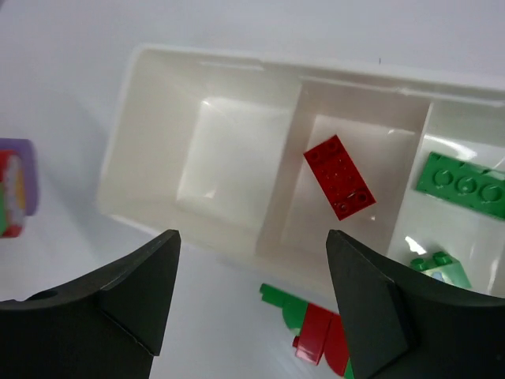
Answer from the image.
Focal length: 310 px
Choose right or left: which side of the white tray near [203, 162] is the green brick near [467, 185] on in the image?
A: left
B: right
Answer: B
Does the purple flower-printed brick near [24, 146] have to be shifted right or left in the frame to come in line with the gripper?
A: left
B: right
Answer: B
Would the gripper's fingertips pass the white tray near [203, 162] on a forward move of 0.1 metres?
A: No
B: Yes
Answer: A
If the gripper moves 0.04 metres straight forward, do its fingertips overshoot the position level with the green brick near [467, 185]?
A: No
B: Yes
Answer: A
